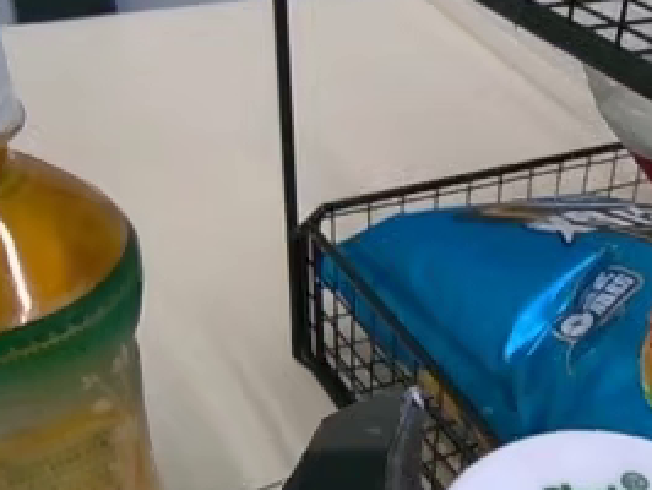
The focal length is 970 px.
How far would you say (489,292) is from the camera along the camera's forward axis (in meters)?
0.240

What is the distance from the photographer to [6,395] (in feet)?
0.533

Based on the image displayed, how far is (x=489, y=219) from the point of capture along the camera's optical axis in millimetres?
263

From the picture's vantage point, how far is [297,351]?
0.324 meters

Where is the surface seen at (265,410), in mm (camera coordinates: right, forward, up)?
(-18, 309, -53)

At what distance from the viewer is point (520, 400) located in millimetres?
220

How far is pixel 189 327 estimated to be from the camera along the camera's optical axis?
0.345 metres

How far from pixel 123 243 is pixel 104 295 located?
0.045ft

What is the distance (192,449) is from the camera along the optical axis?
29.5cm

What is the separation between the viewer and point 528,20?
17.2 cm

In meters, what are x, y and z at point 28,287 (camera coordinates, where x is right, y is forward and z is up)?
(-0.047, 0.163, -0.007)

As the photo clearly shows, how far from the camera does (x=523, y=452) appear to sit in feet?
0.273

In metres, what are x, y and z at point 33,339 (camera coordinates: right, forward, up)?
(-0.046, 0.162, -0.015)
